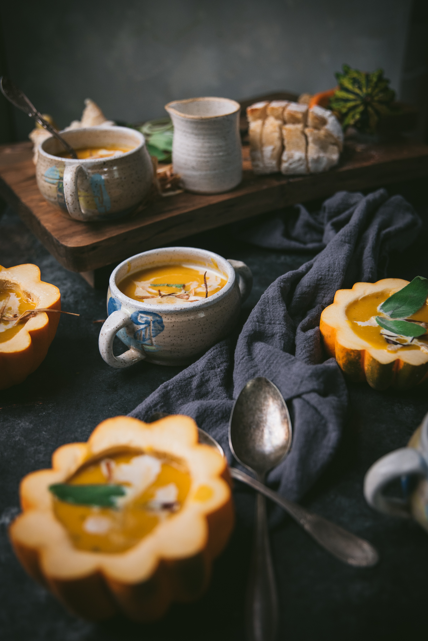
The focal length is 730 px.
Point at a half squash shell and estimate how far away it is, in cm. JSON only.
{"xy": [155, 552], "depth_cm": 42.8}
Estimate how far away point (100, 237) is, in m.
0.713
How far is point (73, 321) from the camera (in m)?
0.707
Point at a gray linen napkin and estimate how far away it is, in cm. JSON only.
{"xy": [294, 330], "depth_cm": 64.6}
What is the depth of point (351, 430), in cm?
56.7
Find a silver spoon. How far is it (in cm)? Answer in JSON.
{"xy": [305, 518], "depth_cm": 48.2}
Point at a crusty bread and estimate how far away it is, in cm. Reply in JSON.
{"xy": [293, 137], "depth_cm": 81.1}
